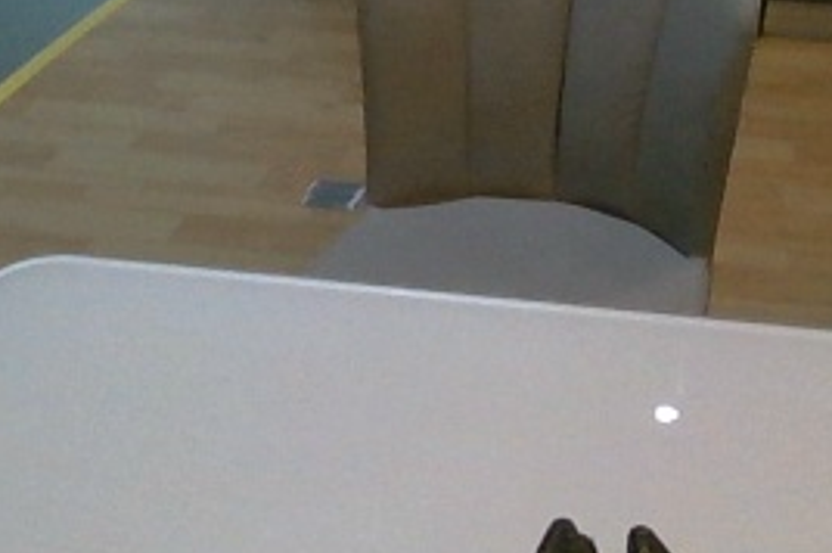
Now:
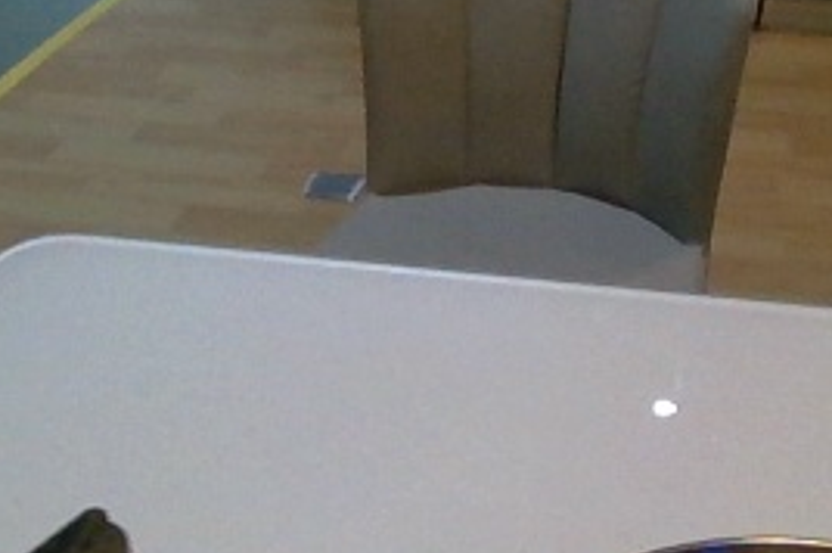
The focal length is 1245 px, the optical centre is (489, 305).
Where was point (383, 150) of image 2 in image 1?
[383, 162]
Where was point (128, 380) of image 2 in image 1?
[121, 406]
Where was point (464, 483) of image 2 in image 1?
[464, 514]
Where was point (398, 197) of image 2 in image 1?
[399, 209]
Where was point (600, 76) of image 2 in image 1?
[602, 86]
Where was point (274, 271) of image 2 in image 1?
[271, 292]
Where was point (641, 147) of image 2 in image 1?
[643, 159]
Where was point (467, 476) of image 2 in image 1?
[467, 508]
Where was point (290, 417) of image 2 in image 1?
[286, 445]
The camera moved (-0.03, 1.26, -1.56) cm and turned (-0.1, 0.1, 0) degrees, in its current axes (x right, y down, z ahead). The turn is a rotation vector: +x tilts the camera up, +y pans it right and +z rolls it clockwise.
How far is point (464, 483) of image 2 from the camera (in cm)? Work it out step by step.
In image 1: (464, 514)
Lens distortion: small
Corrected for the turn = (464, 514) rotated by (0.1, -0.1, 0) degrees = (462, 512)
Disparity in y = 512 - 483 = 29 px
Pixels from centre = 512 - 305 = 207 px
Depth = (focal length × move down - pixels from centre × move ahead) / disparity = (1245 × 1.26 - 207 × (-1.56)) / 29 = (1568.7 - (-322.92)) / 29 = 1891.62 / 29 = 65.2 cm
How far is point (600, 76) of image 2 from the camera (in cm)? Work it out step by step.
In image 1: (602, 86)
Lens distortion: small
Corrected for the turn = (602, 86) rotated by (0.1, -0.1, 0) degrees = (600, 84)
Disparity in y = 84 - 76 = 8 px, too small to triangulate
Estimated depth ≈ 155.4 cm
